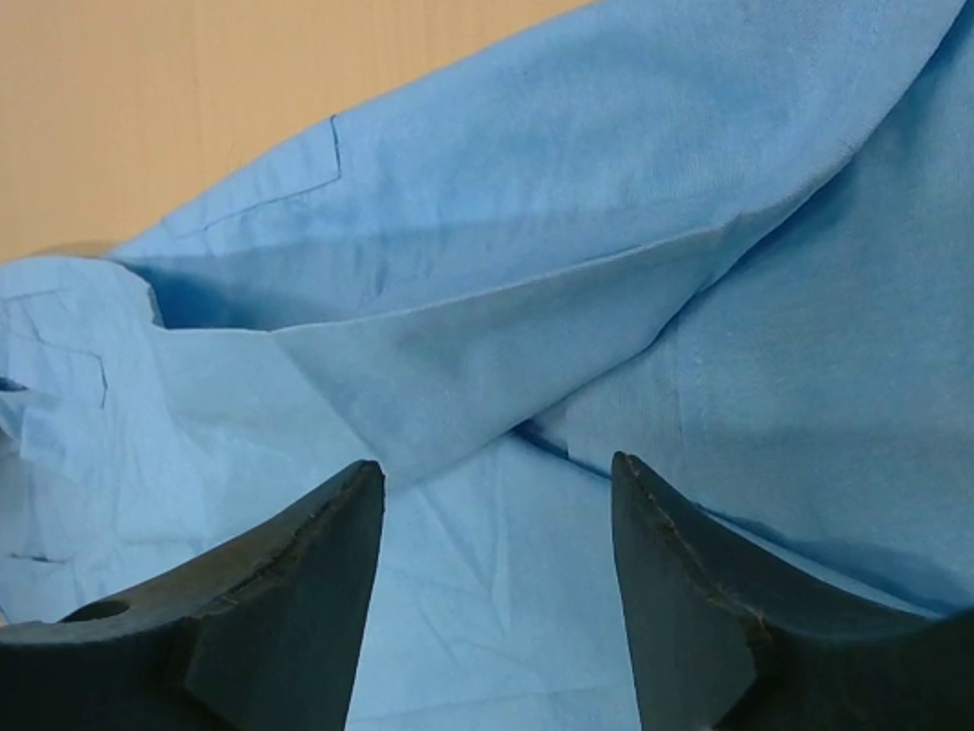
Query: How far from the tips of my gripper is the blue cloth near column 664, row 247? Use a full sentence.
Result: From the fingertips, the distance to the blue cloth near column 664, row 247 comes to 3.0 inches.
